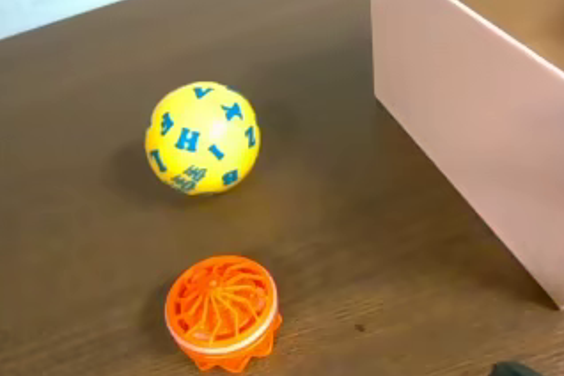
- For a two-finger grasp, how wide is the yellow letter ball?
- ~62 millimeters
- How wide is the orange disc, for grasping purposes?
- ~50 millimeters
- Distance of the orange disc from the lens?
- ~255 millimeters
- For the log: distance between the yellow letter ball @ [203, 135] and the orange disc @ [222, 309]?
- ~95 millimeters
